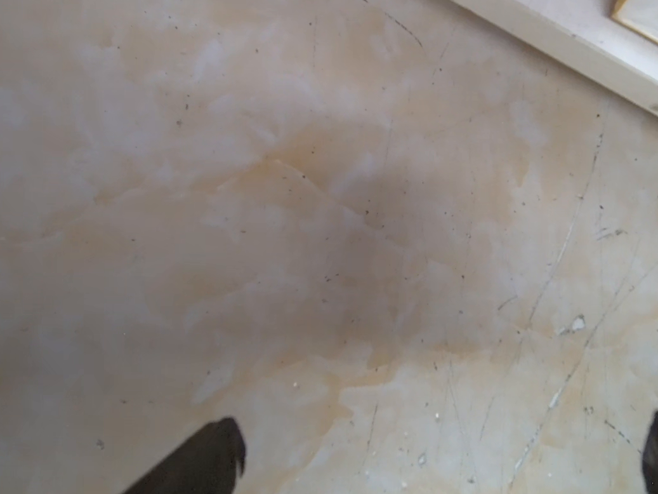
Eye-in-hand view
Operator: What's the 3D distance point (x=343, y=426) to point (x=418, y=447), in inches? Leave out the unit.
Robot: 1.3
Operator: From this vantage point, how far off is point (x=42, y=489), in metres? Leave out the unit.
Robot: 0.193
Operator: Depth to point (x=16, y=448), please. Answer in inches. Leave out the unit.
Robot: 7.7
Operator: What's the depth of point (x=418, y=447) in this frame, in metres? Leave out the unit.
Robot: 0.182
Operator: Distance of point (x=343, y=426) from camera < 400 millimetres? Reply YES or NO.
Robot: YES
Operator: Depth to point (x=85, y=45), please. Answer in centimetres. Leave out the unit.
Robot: 21.1
